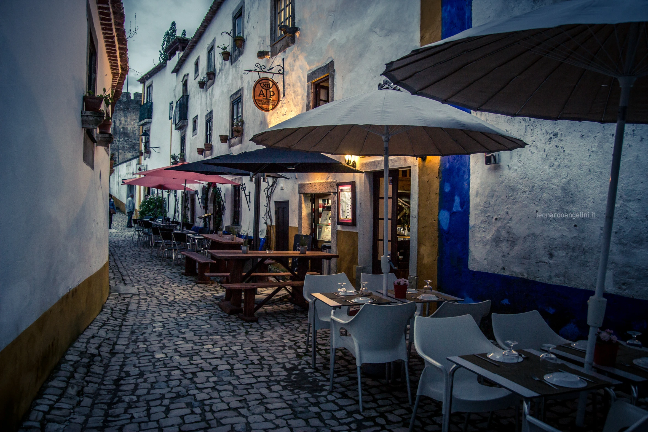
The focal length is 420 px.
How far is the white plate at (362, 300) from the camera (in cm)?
411.7
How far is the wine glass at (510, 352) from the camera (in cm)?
253.7
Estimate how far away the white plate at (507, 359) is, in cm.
256.6
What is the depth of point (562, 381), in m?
2.193
